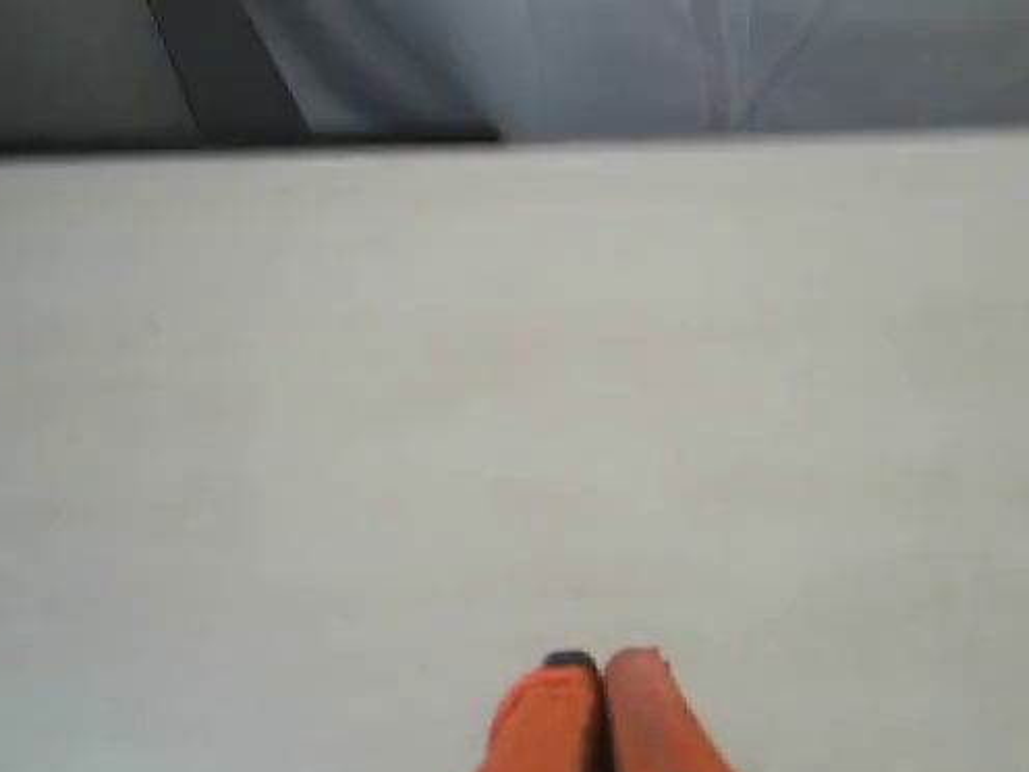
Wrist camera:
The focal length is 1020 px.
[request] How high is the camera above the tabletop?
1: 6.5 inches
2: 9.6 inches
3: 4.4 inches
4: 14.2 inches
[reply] 4: 14.2 inches
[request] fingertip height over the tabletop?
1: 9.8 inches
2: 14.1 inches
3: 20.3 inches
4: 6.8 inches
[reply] 1: 9.8 inches
